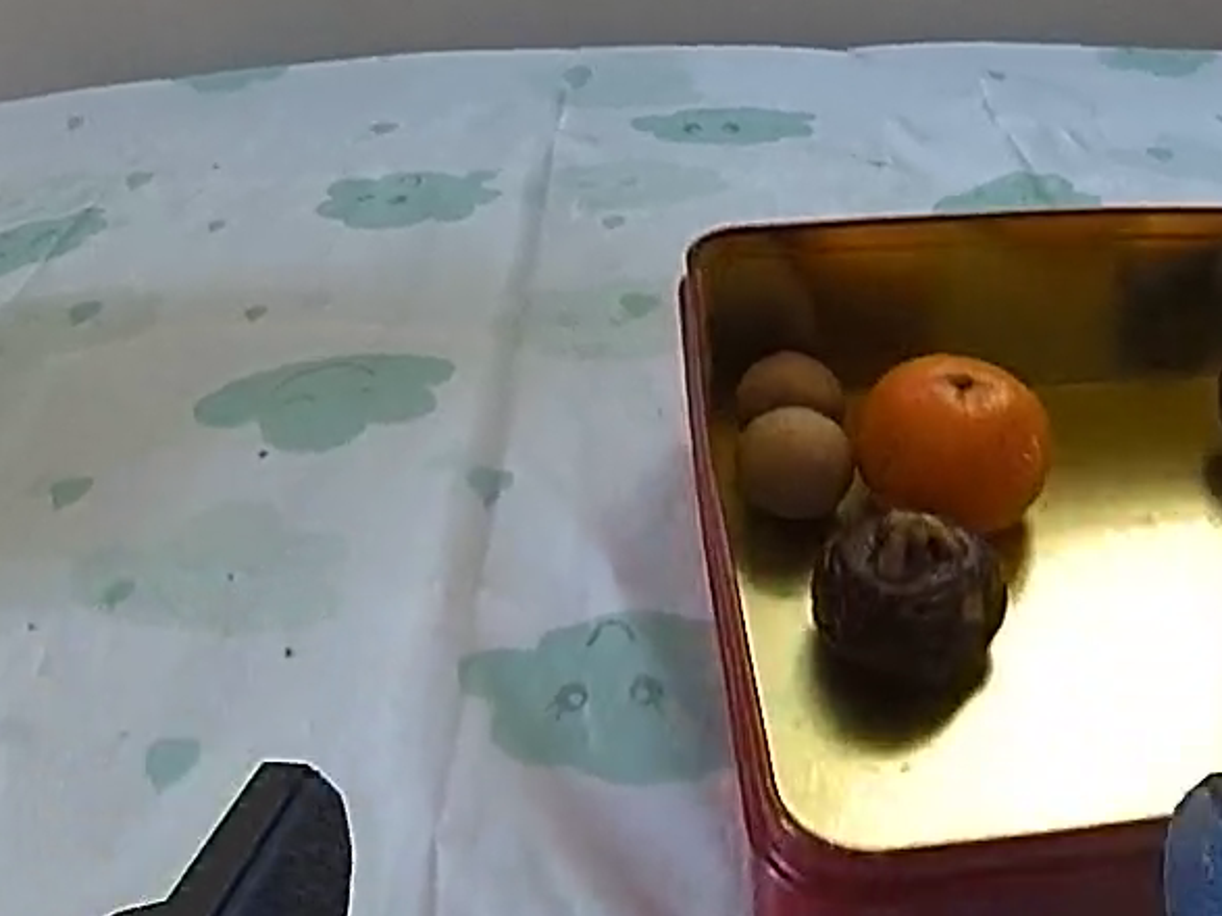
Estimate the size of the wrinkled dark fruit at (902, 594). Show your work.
Actual span ≈ 3.7 cm
Endpoints: (819, 561), (995, 631)
Span in the image = √((995 - 819)² + (631 - 561)²) = 189 px
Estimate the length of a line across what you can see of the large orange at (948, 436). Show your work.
Actual span ≈ 4.3 cm
Endpoints: (858, 410), (1048, 466)
Span in the image = √((1048 - 858)² + (466 - 410)²) = 198 px
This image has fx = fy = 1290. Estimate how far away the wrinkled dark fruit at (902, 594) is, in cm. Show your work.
Distance from the camera = focal length · actual span / span in the image = 1290 · 3.7 / 189 = 25.3 cm
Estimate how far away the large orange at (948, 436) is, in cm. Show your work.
Distance from the camera = focal length · actual span / span in the image = 1290 · 4.3 / 198 = 28.0 cm
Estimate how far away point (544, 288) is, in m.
0.378
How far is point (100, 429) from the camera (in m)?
0.319
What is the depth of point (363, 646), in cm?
25.3
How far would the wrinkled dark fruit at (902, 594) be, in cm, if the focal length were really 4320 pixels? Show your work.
Distance from the camera = focal length · actual span / span in the image = 4320 · 3.7 / 189 = 84.6 cm
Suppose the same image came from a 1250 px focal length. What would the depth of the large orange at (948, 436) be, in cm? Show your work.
Distance from the camera = focal length · actual span / span in the image = 1250 · 4.3 / 198 = 27.1 cm
